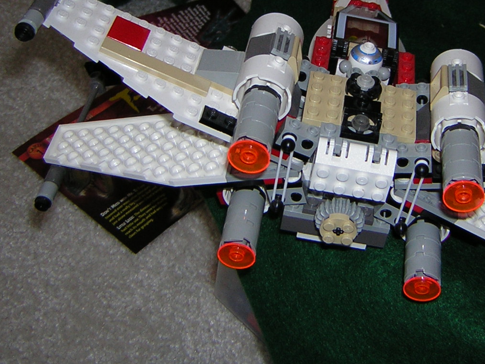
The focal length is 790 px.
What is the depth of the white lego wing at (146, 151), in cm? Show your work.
Opposite edges: (55, 131), (226, 161)
Actual size ≈ 8.2 cm
Size in the image = √((226 − 55)² + (161 − 131)²) = 174 px
Distance = focal length × actual size / size in the image = 790 × 8.2 / 174 = 37.2 cm
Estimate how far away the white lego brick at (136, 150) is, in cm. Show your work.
Opposite edges: (55, 131), (226, 162)
Actual size ≈ 8.2 cm
Size in the image = √((226 − 55)² + (162 − 131)²) = 174 px
Distance = focal length × actual size / size in the image = 790 × 8.2 / 174 = 37.2 cm
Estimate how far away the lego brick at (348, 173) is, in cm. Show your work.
Opposite edges: (314, 162), (393, 176)
Actual size ≈ 3.3 cm
Size in the image = √((393 − 314)² + (176 − 162)²) = 80 px
Distance = focal length × actual size / size in the image = 790 × 3.3 / 80 = 32.6 cm
